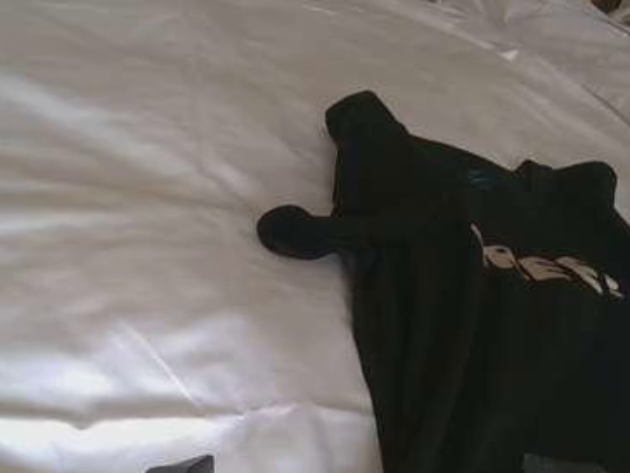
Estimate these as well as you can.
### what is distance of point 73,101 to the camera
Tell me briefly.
Maybe 59.0 cm.

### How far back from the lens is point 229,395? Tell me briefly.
Estimated at 34.2 cm.

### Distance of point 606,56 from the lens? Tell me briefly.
Depth: 130.5 cm.

